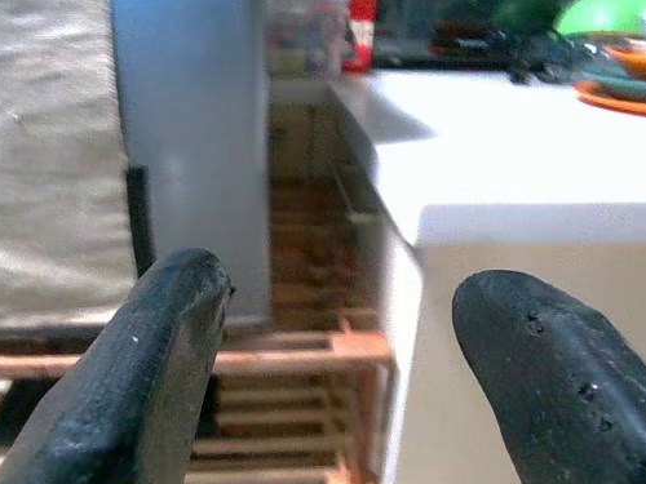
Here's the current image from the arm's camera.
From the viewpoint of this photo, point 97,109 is 35.4 centimeters away.
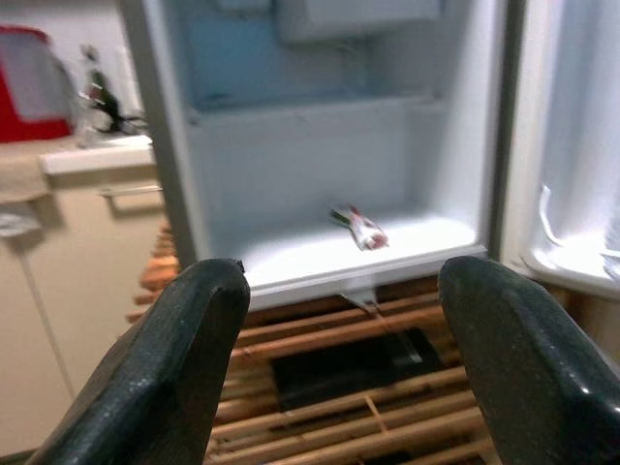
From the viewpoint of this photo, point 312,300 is 51.3 centimeters away.
